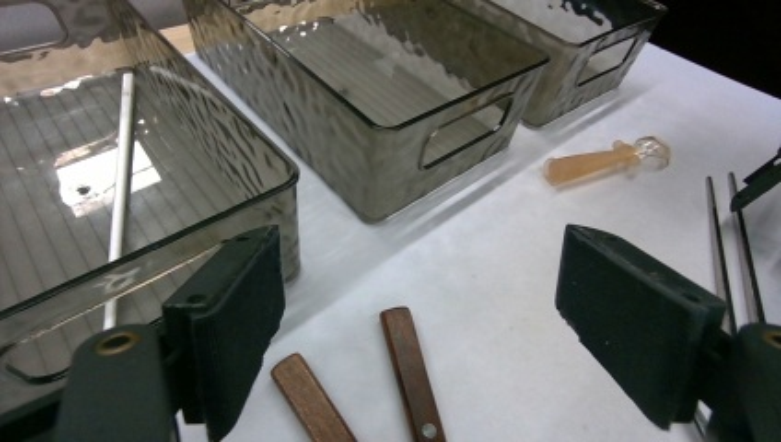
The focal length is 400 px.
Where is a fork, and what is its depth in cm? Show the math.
Position in the image: (308, 406)
Edges: (295, 415), (326, 396)
Size in pixels = √((326 − 295)² + (415 − 396)²) = 36 px
True size ≈ 1.5 cm
Depth = focal length × true size ÷ size in pixels = 400 × 1.5 ÷ 36 = 16.7 cm
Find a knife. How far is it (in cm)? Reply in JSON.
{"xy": [411, 367], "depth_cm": 18.9}
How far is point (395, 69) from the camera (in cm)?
37.5
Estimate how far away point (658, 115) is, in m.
0.383
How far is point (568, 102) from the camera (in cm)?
34.6
